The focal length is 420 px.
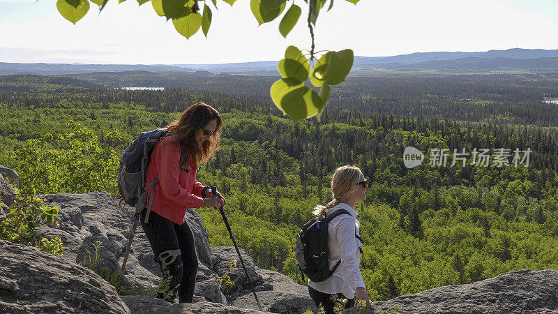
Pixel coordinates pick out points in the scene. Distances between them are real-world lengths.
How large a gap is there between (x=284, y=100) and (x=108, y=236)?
17.2 ft

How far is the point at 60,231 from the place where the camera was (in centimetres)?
461

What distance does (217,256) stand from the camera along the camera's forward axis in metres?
7.69

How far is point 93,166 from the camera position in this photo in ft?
56.6

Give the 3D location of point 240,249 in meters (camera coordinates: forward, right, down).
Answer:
(11.31, -1.02, 2.47)

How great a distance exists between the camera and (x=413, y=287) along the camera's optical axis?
4216cm

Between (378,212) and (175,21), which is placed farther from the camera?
(378,212)

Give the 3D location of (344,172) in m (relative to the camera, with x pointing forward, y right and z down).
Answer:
(3.42, 0.53, 0.12)

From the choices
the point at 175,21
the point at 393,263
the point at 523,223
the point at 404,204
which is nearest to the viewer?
the point at 175,21

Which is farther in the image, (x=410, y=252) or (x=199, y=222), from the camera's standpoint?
(x=410, y=252)

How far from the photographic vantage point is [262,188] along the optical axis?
7975 centimetres

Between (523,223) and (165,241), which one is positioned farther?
(523,223)

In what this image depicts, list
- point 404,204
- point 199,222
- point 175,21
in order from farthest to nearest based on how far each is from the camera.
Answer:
1. point 404,204
2. point 199,222
3. point 175,21

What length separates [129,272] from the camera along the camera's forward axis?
474 cm

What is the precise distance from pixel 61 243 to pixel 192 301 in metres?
1.55

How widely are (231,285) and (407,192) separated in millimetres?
76052

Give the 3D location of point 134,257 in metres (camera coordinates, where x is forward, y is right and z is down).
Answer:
(5.40, -1.85, 1.29)

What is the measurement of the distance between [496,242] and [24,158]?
55467mm

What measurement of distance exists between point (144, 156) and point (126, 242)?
2745 millimetres

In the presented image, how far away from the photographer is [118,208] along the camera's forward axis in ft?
21.8

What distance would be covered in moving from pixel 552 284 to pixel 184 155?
330 centimetres

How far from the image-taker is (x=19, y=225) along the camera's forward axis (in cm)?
317

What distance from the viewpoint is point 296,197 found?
76.2 m
